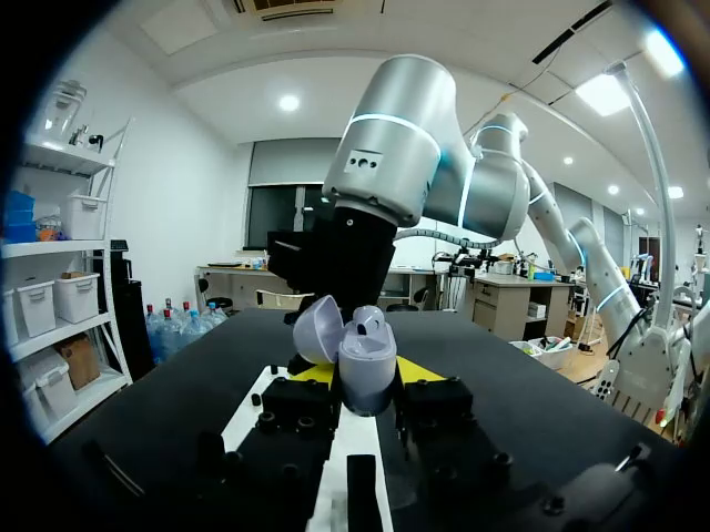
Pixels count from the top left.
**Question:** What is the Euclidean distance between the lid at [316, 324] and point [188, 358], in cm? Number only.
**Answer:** 37.1

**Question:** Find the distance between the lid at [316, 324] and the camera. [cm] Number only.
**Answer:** 10.0

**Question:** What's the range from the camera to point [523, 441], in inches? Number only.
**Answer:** 6.1

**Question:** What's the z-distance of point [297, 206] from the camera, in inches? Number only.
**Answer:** 114.1

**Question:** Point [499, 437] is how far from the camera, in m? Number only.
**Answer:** 0.173

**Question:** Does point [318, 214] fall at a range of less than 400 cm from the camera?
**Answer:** yes

